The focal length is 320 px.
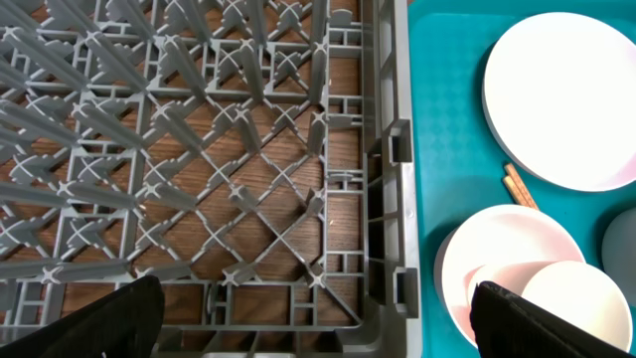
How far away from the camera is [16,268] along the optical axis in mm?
218

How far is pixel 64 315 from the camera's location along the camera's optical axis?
0.266 meters

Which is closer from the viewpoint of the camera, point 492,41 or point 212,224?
point 212,224

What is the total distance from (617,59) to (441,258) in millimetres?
293

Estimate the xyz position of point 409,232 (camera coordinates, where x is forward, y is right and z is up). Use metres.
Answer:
(0.198, 0.056, -0.032)

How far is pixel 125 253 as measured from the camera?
10.52 inches

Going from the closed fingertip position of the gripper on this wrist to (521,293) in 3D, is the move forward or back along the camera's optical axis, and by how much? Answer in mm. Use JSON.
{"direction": "forward", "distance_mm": 114}

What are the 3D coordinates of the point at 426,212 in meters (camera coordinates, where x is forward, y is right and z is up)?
(0.303, 0.101, -0.030)

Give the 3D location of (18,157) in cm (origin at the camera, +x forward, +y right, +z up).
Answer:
(26.2, -24.7, 1.8)

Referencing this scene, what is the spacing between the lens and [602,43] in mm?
334

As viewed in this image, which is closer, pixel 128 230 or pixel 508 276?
pixel 508 276

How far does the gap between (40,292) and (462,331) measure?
1.105ft

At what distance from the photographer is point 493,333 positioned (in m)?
0.085

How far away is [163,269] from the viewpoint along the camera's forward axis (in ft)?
0.841

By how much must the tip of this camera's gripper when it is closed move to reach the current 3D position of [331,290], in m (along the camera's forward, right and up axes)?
(0.182, 0.011, -0.061)

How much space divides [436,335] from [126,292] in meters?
0.277

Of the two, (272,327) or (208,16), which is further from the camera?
(208,16)

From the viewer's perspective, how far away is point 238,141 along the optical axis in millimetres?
302

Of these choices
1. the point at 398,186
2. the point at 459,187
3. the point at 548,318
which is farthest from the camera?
the point at 459,187

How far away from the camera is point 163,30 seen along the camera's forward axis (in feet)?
0.986

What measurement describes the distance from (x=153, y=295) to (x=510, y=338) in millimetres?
94

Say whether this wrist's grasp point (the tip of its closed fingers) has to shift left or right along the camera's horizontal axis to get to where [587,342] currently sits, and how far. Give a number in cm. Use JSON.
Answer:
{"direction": "right", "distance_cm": 5.2}

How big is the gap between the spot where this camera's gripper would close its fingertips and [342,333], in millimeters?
189

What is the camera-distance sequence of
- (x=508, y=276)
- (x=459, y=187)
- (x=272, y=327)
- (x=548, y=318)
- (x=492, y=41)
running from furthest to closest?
1. (x=492, y=41)
2. (x=459, y=187)
3. (x=272, y=327)
4. (x=508, y=276)
5. (x=548, y=318)

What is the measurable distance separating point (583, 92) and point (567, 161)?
81mm

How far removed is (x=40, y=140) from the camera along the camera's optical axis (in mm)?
287

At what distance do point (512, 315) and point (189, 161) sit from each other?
0.897 ft
